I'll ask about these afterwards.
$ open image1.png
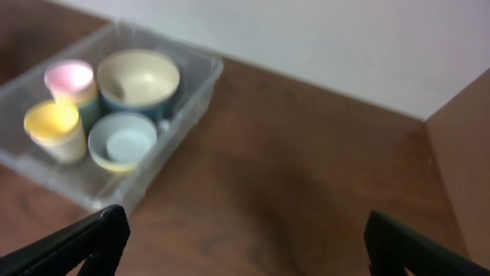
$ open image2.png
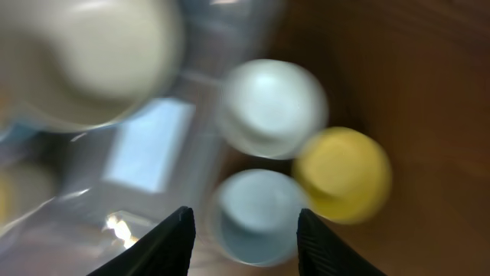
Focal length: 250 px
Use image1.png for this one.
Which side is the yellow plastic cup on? left
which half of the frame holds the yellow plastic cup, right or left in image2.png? right
